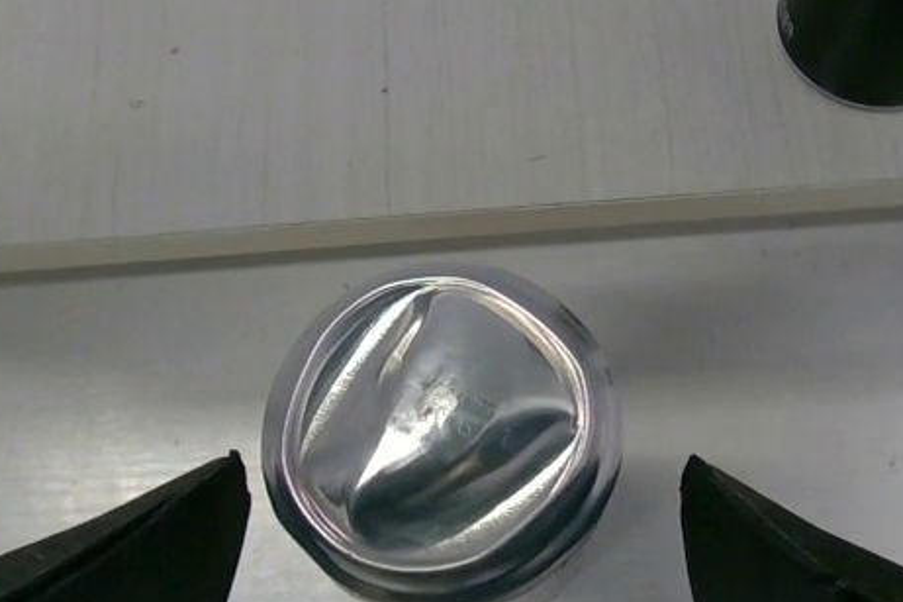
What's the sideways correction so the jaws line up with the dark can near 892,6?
99 millimetres to the right
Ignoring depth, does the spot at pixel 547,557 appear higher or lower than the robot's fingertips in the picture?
lower
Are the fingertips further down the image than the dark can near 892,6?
yes
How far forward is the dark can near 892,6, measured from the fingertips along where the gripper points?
102 millimetres
